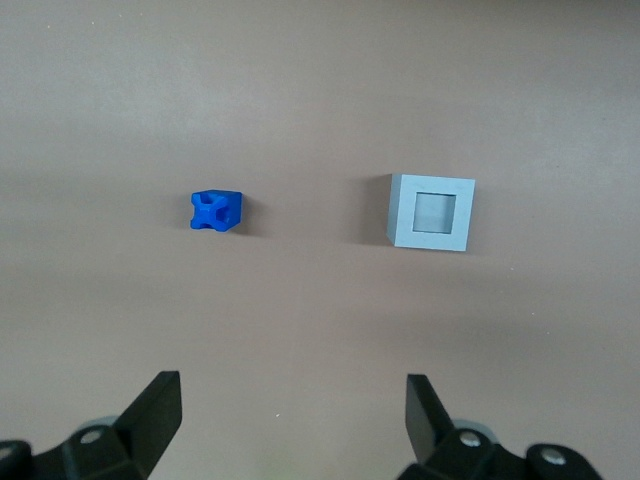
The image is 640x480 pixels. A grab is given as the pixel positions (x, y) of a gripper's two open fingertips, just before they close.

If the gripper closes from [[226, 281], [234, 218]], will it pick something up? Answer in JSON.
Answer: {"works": false, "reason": "slips"}

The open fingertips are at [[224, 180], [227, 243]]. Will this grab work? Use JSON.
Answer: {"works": true}

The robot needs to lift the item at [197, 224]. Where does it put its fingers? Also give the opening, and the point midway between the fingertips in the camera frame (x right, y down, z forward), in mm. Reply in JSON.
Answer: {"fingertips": [[205, 241], [224, 181]], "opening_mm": 83, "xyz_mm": [-141, -37, 495]}

